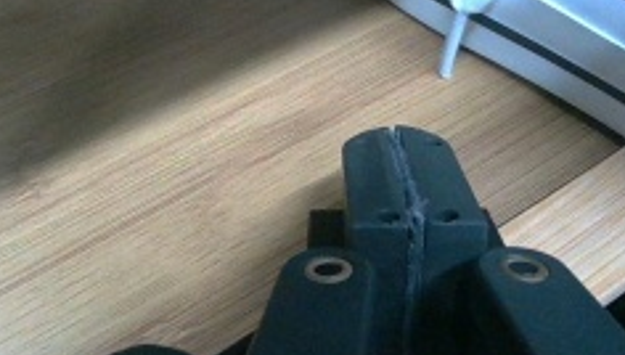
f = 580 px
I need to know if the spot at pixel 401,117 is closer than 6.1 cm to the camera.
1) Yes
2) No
2
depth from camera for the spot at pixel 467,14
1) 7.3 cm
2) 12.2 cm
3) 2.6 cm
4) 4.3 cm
2
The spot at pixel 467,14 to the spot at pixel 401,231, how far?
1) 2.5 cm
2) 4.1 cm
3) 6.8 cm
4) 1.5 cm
3
